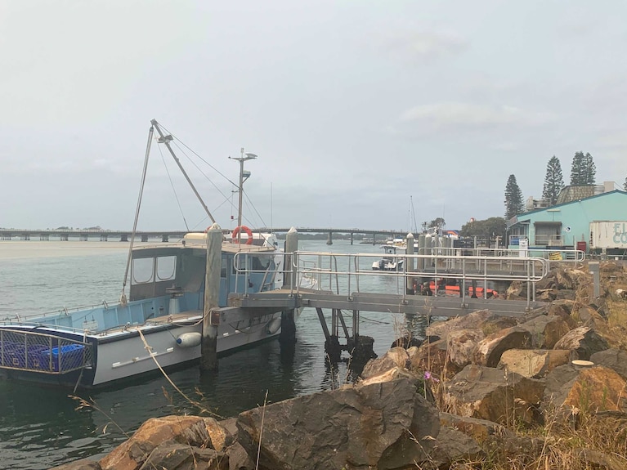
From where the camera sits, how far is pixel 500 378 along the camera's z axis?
572 cm

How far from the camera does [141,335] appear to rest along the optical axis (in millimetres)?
12824

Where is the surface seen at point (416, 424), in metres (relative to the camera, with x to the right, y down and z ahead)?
(0.85, 1.56, 4.19)

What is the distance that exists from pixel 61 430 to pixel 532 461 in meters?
10.4

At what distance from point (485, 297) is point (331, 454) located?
1105cm

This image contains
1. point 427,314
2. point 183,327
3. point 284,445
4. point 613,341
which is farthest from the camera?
point 183,327

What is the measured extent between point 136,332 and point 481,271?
15.6 metres

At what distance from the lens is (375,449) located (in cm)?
403

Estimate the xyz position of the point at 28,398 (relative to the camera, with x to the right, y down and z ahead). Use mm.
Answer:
(-7228, 4145, 12914)

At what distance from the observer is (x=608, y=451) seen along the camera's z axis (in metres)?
4.19

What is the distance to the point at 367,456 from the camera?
403cm

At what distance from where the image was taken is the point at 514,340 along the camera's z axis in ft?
25.0

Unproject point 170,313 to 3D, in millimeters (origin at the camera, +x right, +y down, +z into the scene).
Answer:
(-4971, 2730, 17714)

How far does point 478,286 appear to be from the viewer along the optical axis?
89.2 feet

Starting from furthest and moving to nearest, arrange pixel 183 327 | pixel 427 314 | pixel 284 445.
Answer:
pixel 183 327 > pixel 427 314 > pixel 284 445

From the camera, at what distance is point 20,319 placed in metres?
14.9

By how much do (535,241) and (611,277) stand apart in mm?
26916

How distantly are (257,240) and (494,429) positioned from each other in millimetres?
17191

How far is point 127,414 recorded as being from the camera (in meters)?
12.0

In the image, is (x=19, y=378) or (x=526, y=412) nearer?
(x=526, y=412)

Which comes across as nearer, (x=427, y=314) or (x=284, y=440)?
(x=284, y=440)

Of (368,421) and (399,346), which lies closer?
(368,421)

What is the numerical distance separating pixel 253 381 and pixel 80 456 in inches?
231
